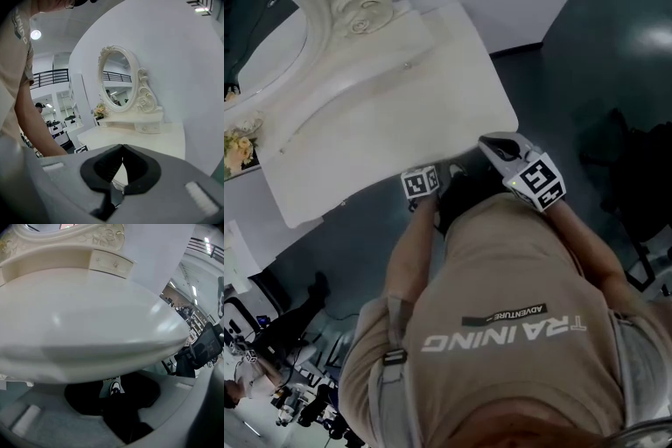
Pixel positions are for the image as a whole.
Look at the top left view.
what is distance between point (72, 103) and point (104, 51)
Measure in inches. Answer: 70.3 inches
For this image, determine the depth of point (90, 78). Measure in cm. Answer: 117.1 centimeters
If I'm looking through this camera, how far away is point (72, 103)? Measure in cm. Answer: 193.9 centimeters
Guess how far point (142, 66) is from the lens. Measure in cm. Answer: 42.8 centimeters
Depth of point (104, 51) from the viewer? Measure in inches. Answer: 23.6 inches
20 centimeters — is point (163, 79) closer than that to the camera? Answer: no
